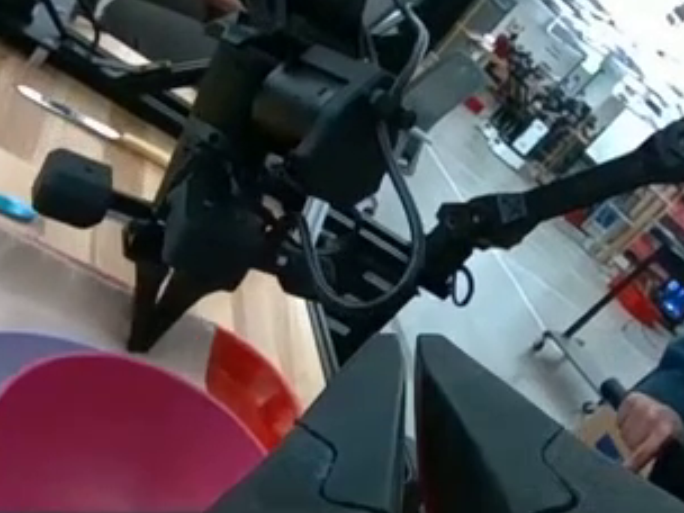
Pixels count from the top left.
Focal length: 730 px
Q1. distance from camera to the surface at (572, 88) (centimeters)? Return JSON.
A1. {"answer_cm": 456.3}

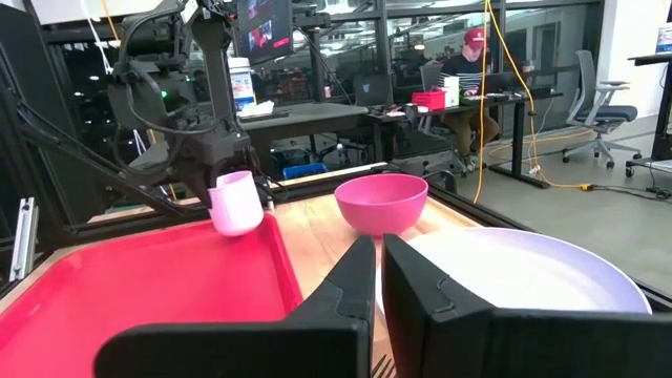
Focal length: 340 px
Q2. distance from camera to the surface at (621, 133) (centimeters)? Return JSON.
A2. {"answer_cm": 411.7}

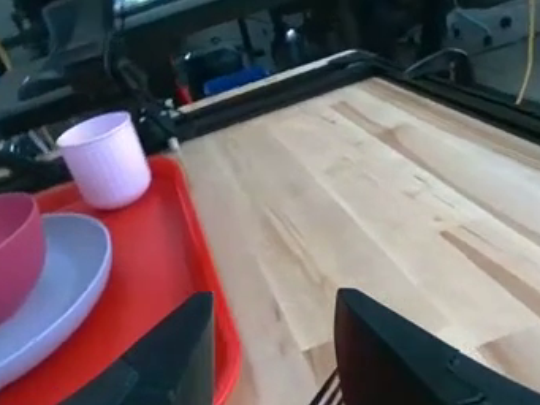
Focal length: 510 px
Q3. distance from camera to the surface at (377, 252) (centimeters)? Return JSON.
A3. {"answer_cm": 39.9}

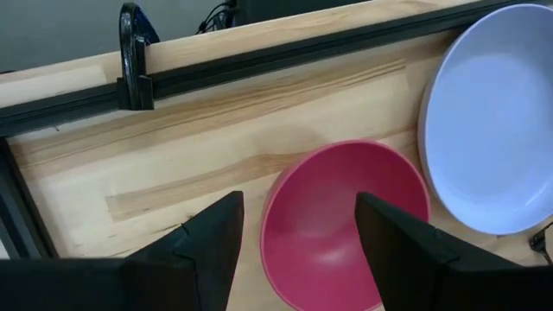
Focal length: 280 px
Q4. distance from camera to the surface at (201, 258) (centimeters)? Return JSON.
A4. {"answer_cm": 6.4}

